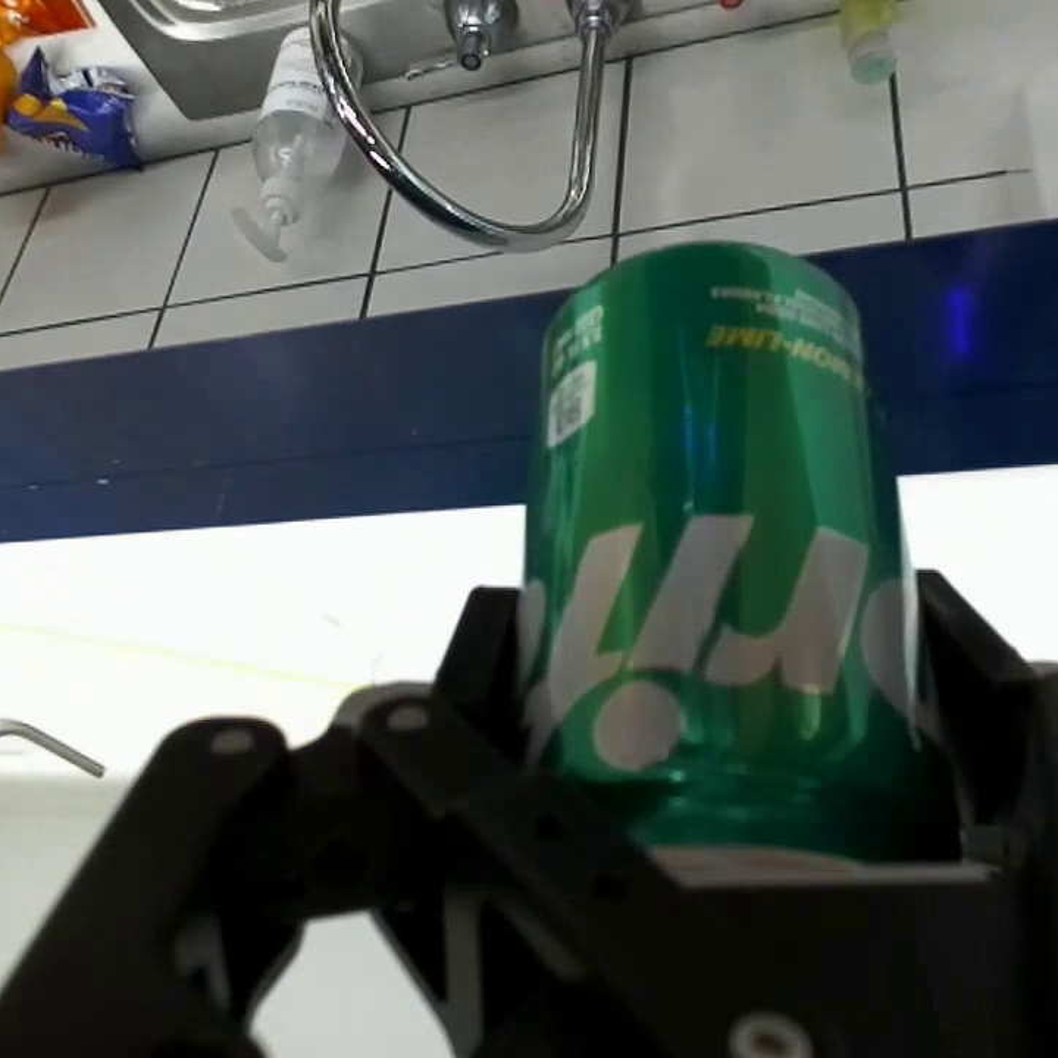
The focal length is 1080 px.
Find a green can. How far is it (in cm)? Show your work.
Pixel: (704, 440)
Edge pixels: (519, 608), (901, 535)
Size in the image = sqrt((901 - 519)^2 + (608 - 535)^2) = 389 px
Physical size ≈ 5.1 cm
Distance from the camera = focal length * physical size / size in the image = 1080 * 5.1 / 389 = 14.2 cm
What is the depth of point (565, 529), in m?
0.14
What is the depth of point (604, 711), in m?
0.12
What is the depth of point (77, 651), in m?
0.40
